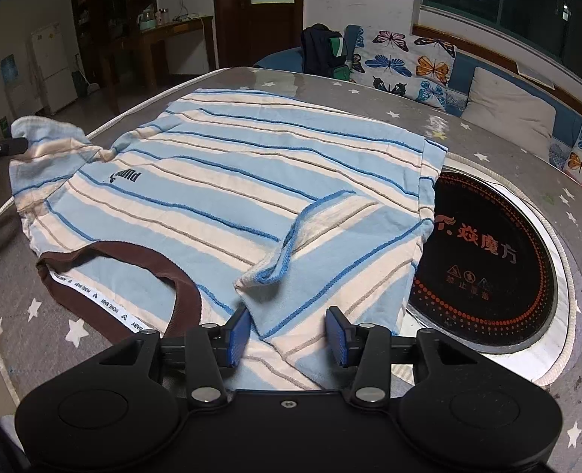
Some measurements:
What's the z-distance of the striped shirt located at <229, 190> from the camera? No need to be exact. The camera is 25 centimeters from the striped shirt located at <229, 190>.
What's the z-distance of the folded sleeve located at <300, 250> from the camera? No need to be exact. The camera is 21 centimeters from the folded sleeve located at <300, 250>.
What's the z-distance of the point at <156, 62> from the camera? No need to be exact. The camera is 238 centimeters from the point at <156, 62>.
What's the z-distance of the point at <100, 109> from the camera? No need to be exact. The camera is 240 centimeters from the point at <100, 109>.
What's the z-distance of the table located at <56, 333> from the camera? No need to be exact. The camera is 16 centimeters from the table located at <56, 333>.
